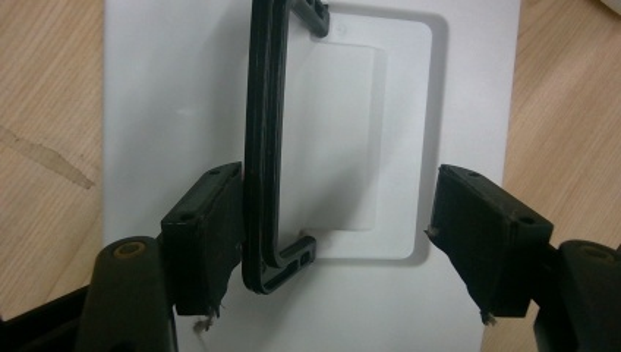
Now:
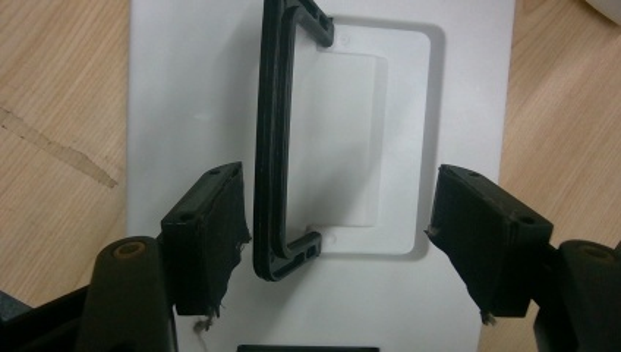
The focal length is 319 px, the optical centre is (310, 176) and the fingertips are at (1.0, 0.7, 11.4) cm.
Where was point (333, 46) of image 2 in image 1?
[328, 36]
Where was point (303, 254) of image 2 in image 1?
[297, 261]
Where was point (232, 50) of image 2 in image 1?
[218, 39]
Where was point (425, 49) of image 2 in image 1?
[427, 40]
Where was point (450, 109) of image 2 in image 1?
[452, 105]
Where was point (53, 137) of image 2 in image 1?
[21, 133]
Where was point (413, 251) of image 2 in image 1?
[413, 255]
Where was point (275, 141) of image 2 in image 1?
[266, 139]
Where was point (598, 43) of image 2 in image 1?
[603, 37]
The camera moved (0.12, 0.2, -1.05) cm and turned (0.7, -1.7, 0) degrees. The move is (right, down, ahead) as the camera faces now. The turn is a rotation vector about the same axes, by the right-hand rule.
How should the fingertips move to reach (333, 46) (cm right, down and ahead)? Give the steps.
Match in image 1: (328, 36)
Lens distortion: small
Corrected for the turn = (328, 36) rotated by (-0.7, 1.7, 0) degrees = (337, 40)
Disparity in y = 40 − 46 = -6 px, too small to triangulate
Depth ≈ 14.5 cm
Right of the camera = (x − centre x) × depth ÷ focal length = (333 − 310) × 14.5 ÷ 319 = 1.0 cm
Down from the camera = (y − centre y) × depth ÷ focal length = (46 − 176) × 14.5 ÷ 319 = -5.9 cm
From the fingertips = (right, down, depth) − fingertips = (1.0, -5.9, 14.5) − (1.0, 0.7, 11.4) = (0.0, -6.6, 3.1) cm
Would closing now pinch that exact spot? no
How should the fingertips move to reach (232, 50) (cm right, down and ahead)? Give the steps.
Match in image 1: (218, 39)
Lens distortion: small
Corrected for the turn = (218, 39) rotated by (-0.7, 1.7, 0) degrees = (229, 45)
Disparity in y = 45 − 50 = -5 px, too small to triangulate
Depth ≈ 14.6 cm
Right of the camera = (x − centre x) × depth ÷ focal length = (232 − 310) × 14.6 ÷ 319 = -3.6 cm
Down from the camera = (y − centre y) × depth ÷ focal length = (50 − 176) × 14.6 ÷ 319 = -5.8 cm
From the fingertips = (right, down, depth) − fingertips = (-3.6, -5.8, 14.6) − (1.0, 0.7, 11.4) = (-4.6, -6.5, 3.2) cm
Would closing now pinch that exact spot? no
